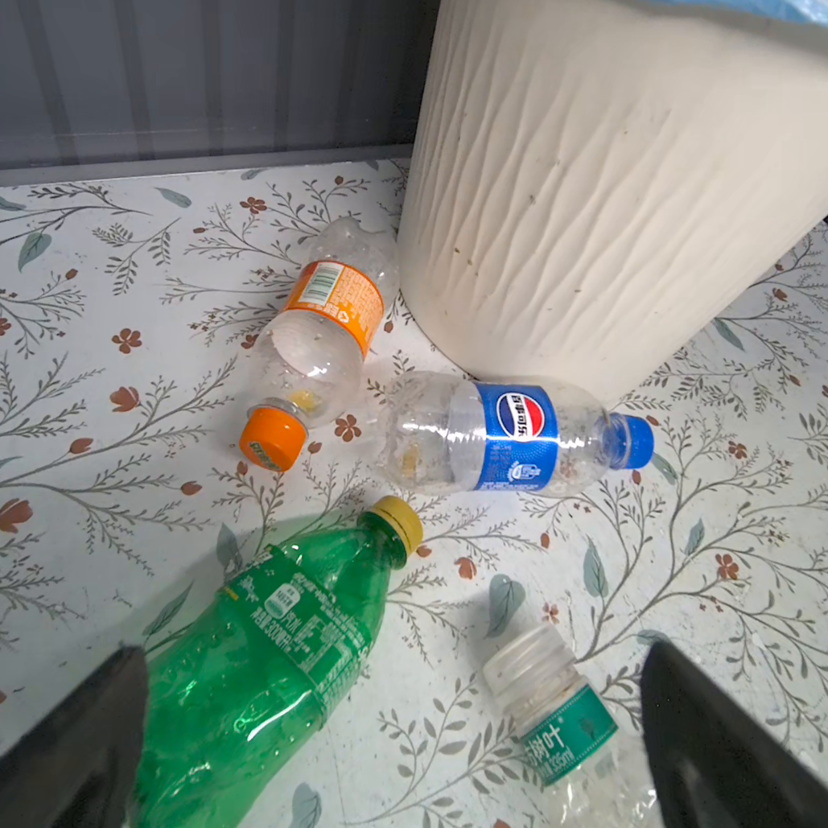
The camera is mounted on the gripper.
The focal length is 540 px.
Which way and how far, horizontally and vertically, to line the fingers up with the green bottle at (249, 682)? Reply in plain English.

Needs 53 millimetres left and 106 millimetres down to point at the green bottle at (249, 682).

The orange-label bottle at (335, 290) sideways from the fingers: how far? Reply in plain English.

Probably 28 millimetres left.

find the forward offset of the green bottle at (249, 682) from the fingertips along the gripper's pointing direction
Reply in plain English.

The green bottle at (249, 682): 74 millimetres.

